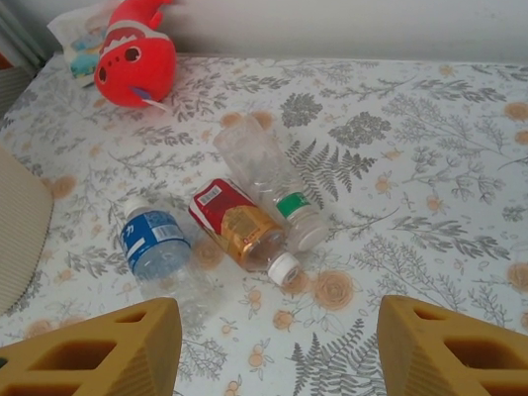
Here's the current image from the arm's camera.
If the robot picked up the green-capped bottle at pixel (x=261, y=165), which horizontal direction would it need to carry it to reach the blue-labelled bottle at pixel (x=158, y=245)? left
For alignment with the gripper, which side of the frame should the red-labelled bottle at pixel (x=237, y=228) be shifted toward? right
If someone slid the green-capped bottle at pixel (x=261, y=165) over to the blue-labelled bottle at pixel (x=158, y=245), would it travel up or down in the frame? down
